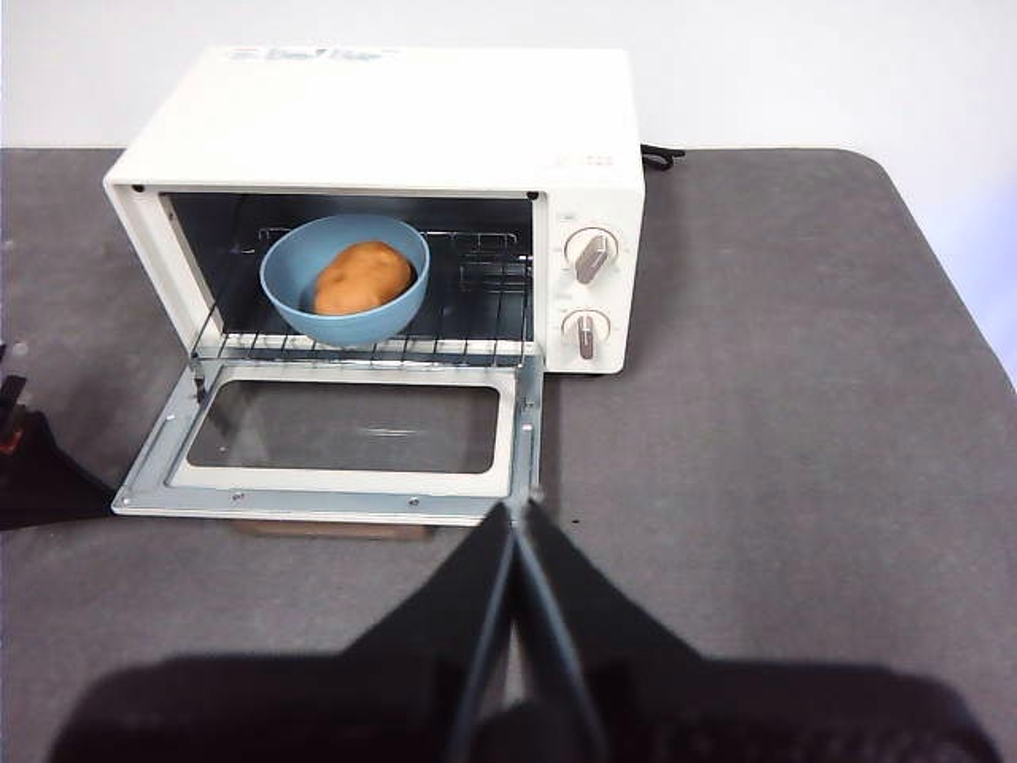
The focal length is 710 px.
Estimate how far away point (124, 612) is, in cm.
48.1
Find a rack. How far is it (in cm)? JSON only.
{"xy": [474, 317], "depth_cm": 59.9}
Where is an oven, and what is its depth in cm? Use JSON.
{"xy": [410, 428], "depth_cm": 59.2}
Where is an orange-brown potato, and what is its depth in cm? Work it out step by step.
Location: (369, 274)
Edges: (315, 288), (409, 264)
Size in the image = sqrt((409 - 315)**2 + (288 - 264)**2) = 97 px
Physical size ~ 7.2 cm
Distance from the camera = focal length * physical size / size in the image = 710 * 7.2 / 97 = 52.7 cm
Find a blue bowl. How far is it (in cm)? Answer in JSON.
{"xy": [294, 261], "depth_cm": 55.8}
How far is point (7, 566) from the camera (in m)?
0.502
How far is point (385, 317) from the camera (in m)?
0.507
